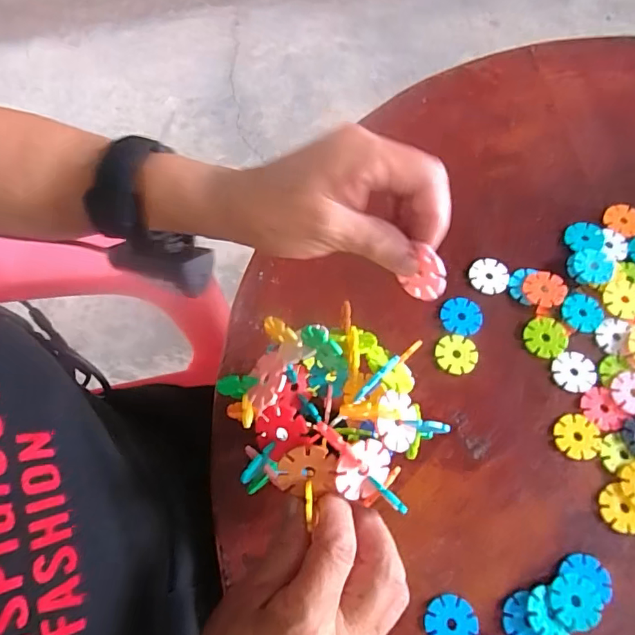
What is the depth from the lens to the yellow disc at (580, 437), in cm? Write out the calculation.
Edges: (552, 437), (601, 437)
True span across the line of sight ≈ 3.5 cm
Span in pixels = 601 − 552 = 49 px
Focal length ≈ 490 px
Distance from the camera = focal length × true span ÷ span in pixels = 490 × 3.5 ÷ 49 = 35.0 cm
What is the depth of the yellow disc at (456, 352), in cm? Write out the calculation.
Edges: (433, 354), (478, 354)
True span across the line of sight ≈ 3.5 cm
Span in pixels = 478 − 433 = 45 px
Distance from the camera = focal length × true span ÷ span in pixels = 490 × 3.5 ÷ 45 = 38.1 cm
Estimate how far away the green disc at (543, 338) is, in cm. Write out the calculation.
Edges: (521, 337), (570, 337)
True span across the line of sight ≈ 3.8 cm
Span in pixels = 570 − 521 = 49 px
Distance from the camera = focal length × true span ÷ span in pixels = 490 × 3.8 ÷ 49 = 38.0 cm
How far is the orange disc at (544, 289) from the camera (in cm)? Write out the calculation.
Edges: (521, 291), (568, 291)
True span across the line of sight ≈ 3.8 cm
Span in pixels = 568 − 521 = 47 px
Distance from the camera = focal length × true span ÷ span in pixels = 490 × 3.8 ÷ 47 = 39.6 cm
